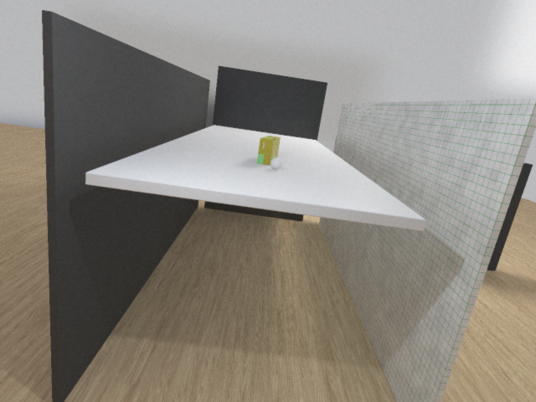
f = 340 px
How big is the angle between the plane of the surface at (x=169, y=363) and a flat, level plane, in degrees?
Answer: Approx. 0°
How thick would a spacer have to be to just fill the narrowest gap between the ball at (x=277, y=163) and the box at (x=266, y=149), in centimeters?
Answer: Approx. 5 cm
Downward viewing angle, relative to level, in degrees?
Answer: Approx. 15°
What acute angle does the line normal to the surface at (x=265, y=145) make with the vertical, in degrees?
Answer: Approx. 90°
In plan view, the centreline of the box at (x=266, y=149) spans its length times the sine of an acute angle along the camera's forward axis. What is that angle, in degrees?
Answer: Approx. 80°
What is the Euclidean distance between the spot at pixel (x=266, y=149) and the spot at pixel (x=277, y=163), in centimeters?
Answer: Approx. 10 cm
